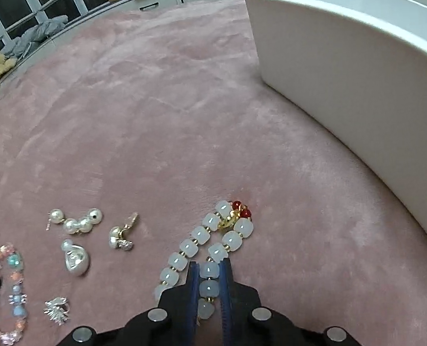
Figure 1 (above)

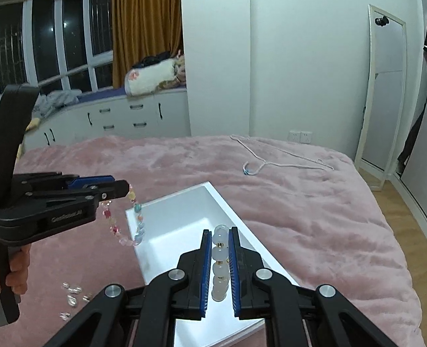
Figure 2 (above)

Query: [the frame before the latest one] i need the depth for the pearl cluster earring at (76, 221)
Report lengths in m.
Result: 0.157 metres
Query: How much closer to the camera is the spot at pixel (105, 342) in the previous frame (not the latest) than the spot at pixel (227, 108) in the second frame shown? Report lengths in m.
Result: 1.154 metres
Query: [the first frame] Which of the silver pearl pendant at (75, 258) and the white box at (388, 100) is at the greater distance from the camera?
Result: the silver pearl pendant
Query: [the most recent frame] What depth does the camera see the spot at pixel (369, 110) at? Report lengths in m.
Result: 1.041 metres
